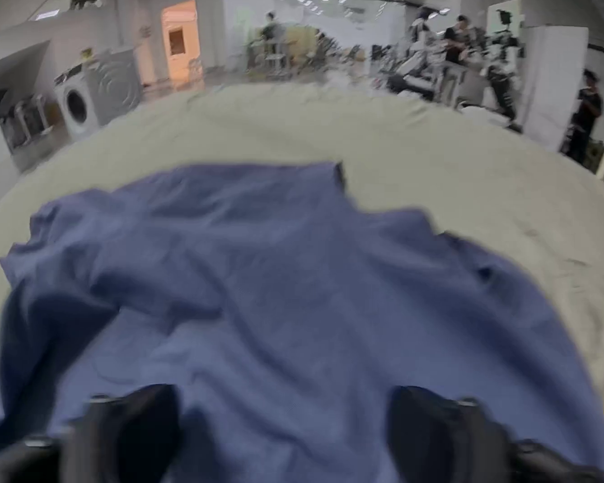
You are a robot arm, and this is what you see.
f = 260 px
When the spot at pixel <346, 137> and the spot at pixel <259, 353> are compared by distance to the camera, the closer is the spot at pixel <259, 353>.
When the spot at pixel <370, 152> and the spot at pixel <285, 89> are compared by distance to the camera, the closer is the spot at pixel <370, 152>.
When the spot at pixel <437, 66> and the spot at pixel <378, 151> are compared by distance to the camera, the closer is the spot at pixel <378, 151>.
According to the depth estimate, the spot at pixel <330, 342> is 5.4 inches from the camera.
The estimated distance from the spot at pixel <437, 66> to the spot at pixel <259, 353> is 170.3 inches.
